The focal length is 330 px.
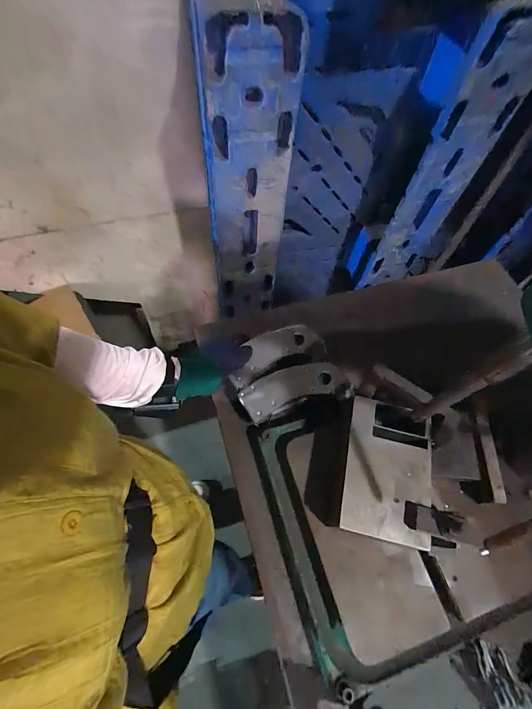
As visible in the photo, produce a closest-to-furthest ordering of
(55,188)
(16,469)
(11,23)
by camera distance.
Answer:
1. (16,469)
2. (11,23)
3. (55,188)

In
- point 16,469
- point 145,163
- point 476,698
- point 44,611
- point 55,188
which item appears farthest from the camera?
point 145,163

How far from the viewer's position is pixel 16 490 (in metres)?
0.182

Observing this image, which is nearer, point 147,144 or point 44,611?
point 44,611

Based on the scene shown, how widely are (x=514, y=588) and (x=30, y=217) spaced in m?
1.092

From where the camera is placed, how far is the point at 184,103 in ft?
2.126

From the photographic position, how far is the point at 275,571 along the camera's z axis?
52.5 cm

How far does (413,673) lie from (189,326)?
1.084 meters

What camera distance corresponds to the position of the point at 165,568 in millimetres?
317

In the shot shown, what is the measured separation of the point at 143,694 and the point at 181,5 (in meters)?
0.837

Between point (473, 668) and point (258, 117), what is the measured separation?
844mm

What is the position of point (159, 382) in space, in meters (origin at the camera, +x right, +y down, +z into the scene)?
(-0.151, 0.040, 0.465)

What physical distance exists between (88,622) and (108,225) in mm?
809

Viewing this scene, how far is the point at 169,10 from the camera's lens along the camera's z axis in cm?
48.8

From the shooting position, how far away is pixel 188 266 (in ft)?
3.169

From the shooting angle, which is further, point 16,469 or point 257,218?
point 257,218

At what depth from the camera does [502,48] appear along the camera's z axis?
50.5 cm

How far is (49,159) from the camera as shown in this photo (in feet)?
2.128

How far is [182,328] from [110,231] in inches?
19.43

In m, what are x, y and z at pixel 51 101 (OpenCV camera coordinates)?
(-0.393, -0.463, 0.601)

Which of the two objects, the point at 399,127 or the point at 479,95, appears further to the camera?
the point at 399,127

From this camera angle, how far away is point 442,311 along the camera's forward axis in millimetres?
734

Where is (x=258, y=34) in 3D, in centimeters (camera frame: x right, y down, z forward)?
(-0.9, -40.4, 41.4)
